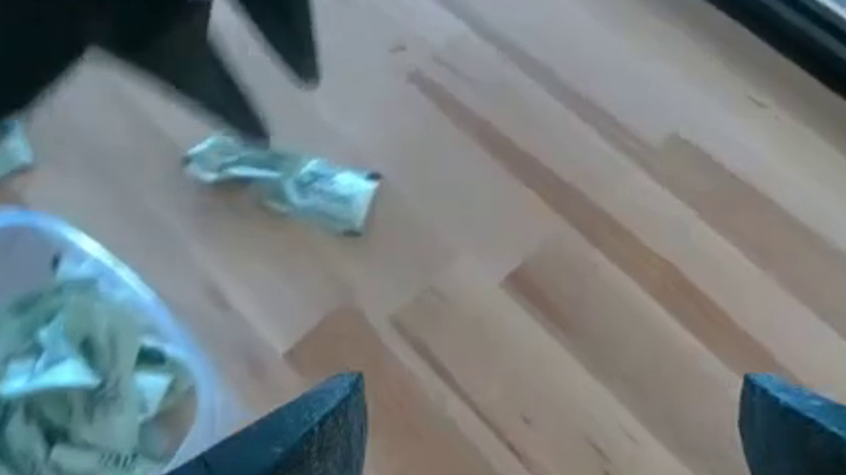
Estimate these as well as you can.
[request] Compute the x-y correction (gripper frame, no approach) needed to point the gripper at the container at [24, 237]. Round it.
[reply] You'd move 24 cm to the left and 3 cm down.
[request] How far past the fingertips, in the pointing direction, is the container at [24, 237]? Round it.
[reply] 20 cm more.
